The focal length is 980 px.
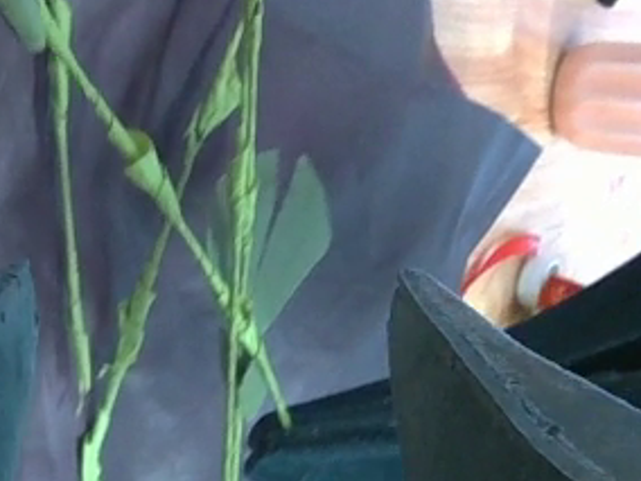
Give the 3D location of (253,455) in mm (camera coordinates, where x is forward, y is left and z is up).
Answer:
(223, 16, -48)

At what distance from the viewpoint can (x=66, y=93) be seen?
0.655 feet

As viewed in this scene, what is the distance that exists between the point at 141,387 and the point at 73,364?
26 mm

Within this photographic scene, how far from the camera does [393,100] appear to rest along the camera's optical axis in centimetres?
28.6

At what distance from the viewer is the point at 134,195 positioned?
22.5 cm

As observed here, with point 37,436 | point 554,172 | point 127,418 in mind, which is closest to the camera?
point 37,436

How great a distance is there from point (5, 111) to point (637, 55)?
0.38 meters

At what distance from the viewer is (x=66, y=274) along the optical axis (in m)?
0.21

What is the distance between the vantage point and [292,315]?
28.6 cm

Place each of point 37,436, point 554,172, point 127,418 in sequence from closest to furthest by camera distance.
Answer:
point 37,436 → point 127,418 → point 554,172

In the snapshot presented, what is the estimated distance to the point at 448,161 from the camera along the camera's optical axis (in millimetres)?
311

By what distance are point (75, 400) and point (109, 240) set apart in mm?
38

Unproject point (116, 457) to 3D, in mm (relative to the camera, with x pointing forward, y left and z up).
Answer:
(242, 51, -54)

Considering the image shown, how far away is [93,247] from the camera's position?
0.719 feet

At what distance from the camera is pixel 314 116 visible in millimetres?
269

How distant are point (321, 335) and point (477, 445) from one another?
0.20 m

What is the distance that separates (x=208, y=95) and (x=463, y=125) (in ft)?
0.37

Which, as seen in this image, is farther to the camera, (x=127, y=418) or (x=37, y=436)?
(x=127, y=418)

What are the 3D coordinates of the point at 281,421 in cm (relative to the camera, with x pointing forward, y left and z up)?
(22.3, 1.0, -4.0)

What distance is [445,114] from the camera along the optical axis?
30.1cm

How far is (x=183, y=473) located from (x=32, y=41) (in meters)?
0.13
